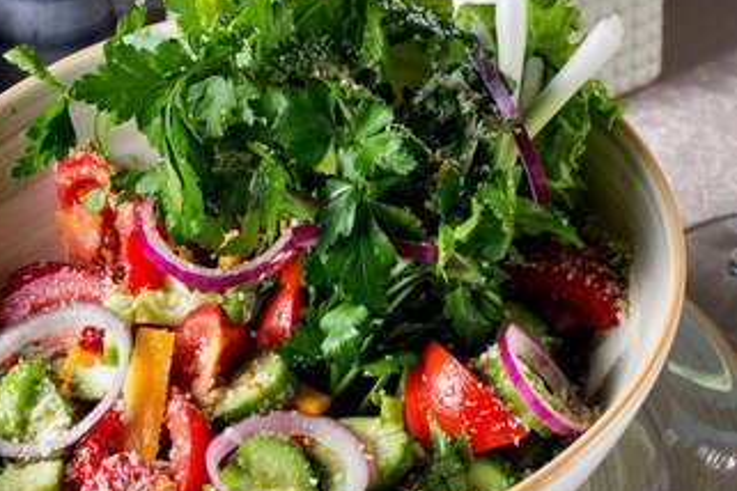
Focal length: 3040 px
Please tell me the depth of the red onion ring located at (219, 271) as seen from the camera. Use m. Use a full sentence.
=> In this image, the depth of the red onion ring located at (219, 271) is roughly 0.84 meters.
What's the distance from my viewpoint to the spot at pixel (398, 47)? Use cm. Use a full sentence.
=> The depth of the spot at pixel (398, 47) is 85 centimeters.
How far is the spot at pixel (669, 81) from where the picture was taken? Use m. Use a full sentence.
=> The z-distance from the camera to the spot at pixel (669, 81) is 1.05 meters.
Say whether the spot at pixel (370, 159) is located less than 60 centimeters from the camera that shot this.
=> No
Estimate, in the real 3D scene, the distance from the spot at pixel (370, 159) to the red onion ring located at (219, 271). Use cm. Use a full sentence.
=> Going straight from the spot at pixel (370, 159) to the red onion ring located at (219, 271) covers 6 centimeters.
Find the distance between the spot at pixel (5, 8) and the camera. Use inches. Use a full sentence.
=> The estimated depth of the spot at pixel (5, 8) from the camera is 41 inches.
